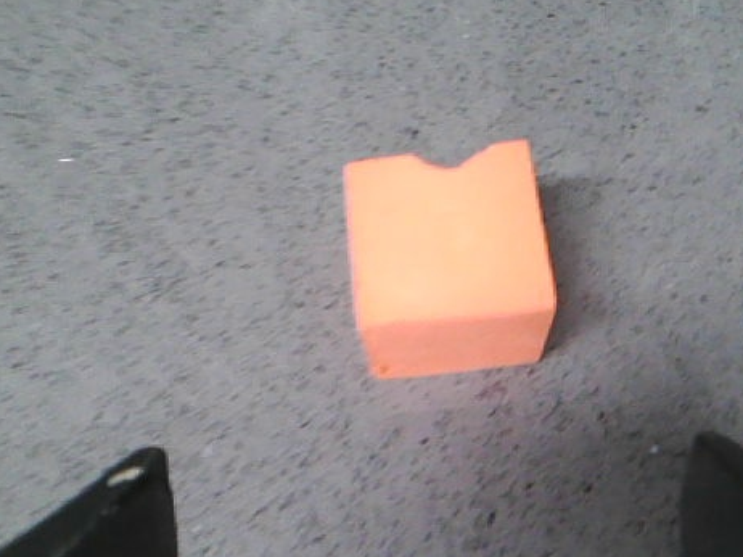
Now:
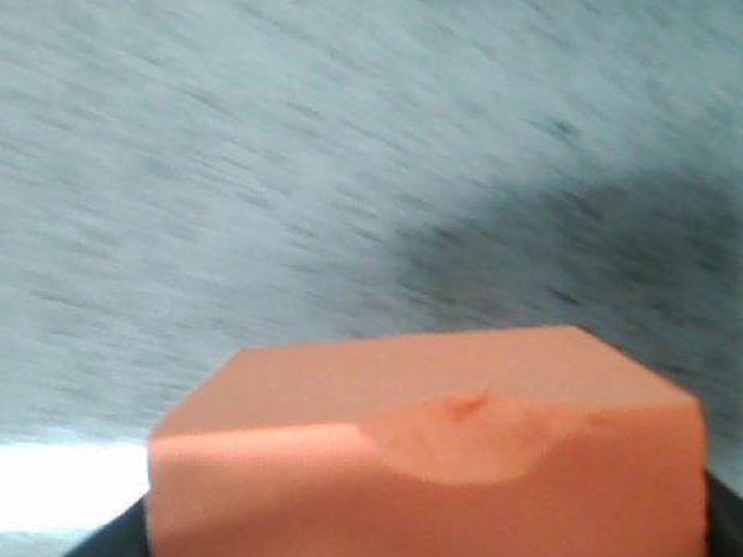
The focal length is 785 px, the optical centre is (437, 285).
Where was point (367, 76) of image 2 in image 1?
[281, 117]
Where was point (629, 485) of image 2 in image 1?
moved
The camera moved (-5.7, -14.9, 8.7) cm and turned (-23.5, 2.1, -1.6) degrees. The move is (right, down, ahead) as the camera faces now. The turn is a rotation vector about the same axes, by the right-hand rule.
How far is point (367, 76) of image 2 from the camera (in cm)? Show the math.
In image 1: (281, 117)
Lens distortion: small
Without the rotation = (281, 117) rotated by (23.5, -2.1, 1.6) degrees = (226, -287)
Disparity in y = -287 - 76 = -363 px
Pixels from centre = -287 - 285 = -572 px
Depth = (focal length · move down - pixels from centre · move ahead) / disparity = (785 · (-14.9) - (-572) · 8.7) / (-363) = (-11696.5 - (-4976.4)) / (-363) = -6720.1 / (-363) = 18.5 cm
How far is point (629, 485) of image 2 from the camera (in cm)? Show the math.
In image 1: it moved, so can't triangulate
Depth ≈ 8.2 cm
